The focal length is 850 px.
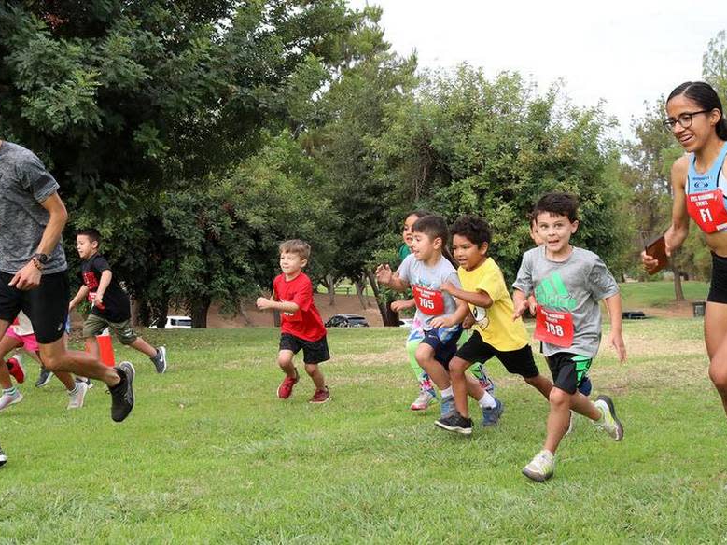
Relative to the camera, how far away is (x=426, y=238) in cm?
679

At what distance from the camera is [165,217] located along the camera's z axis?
26.8 metres

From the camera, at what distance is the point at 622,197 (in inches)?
1163

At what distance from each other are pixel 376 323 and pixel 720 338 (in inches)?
1861

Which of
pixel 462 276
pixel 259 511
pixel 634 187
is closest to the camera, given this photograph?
pixel 259 511

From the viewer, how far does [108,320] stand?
31.6 ft

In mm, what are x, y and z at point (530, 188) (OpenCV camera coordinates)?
(5507, -2753, 27857)

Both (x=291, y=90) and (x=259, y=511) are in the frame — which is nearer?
(x=259, y=511)

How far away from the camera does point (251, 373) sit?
10587mm

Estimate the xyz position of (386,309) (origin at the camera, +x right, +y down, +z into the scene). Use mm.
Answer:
(937, 1476, 33901)

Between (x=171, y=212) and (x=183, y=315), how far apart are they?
758 inches

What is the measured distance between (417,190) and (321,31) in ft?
44.6

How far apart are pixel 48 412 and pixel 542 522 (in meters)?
5.25

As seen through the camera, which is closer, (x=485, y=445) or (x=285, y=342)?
(x=485, y=445)

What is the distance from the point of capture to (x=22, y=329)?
858cm

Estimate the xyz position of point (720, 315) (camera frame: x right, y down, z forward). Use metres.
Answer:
(2.03, 0.25, 4.81)

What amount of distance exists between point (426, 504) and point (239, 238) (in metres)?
24.9

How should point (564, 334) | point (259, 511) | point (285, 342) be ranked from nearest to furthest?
point (259, 511)
point (564, 334)
point (285, 342)

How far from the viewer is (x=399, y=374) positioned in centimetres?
1032

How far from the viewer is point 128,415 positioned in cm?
700

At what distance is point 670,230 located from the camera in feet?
17.3

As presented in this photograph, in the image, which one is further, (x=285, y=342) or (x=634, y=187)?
(x=634, y=187)

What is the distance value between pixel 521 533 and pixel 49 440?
3.88m
